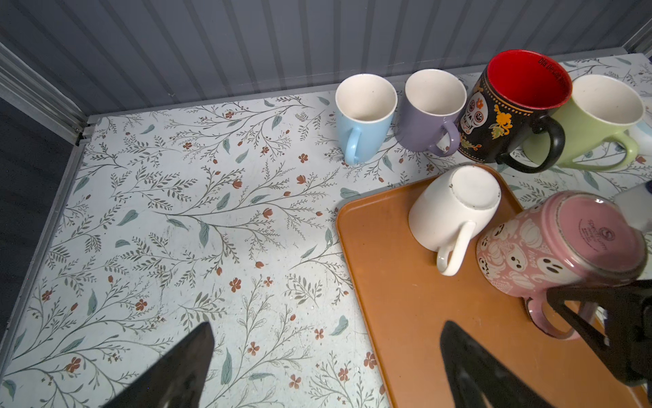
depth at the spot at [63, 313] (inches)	12.2
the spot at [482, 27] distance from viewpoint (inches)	16.9
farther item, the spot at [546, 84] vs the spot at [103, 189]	spot at [103, 189]
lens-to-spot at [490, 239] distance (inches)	11.4
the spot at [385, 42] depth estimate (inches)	17.0
